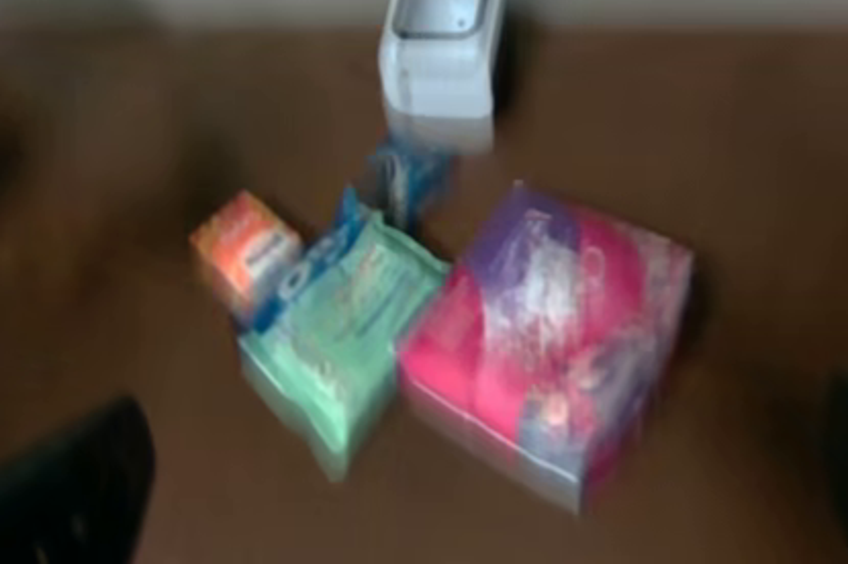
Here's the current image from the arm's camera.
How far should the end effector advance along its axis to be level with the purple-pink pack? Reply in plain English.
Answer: 7.9 inches or so.
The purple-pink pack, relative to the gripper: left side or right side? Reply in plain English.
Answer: Right, no doubt.
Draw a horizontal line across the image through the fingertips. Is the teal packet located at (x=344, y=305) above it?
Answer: Yes.
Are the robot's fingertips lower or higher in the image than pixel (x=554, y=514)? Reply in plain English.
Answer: In the image, the robot's fingertips appear higher than pixel (x=554, y=514).
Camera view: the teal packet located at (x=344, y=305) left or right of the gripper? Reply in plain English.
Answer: From what I can see, left.
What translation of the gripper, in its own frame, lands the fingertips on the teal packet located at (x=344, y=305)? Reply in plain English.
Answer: It's 3.0 inches left, 6.1 inches down and 10.3 inches forward.
